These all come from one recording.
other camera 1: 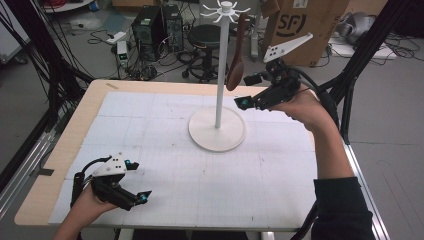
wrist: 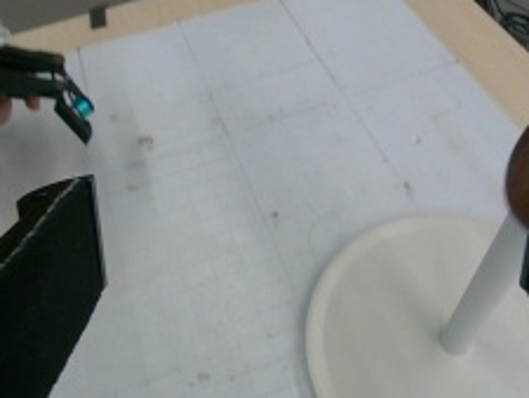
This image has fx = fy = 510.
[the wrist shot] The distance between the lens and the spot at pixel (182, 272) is 42.0 centimeters.
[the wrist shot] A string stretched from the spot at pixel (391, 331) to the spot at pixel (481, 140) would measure 21.2 centimeters.
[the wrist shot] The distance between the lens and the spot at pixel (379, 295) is 38.5 centimeters.
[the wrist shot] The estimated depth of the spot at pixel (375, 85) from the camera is 52.2 centimeters.
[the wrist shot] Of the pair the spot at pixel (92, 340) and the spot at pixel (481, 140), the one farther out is the spot at pixel (481, 140).
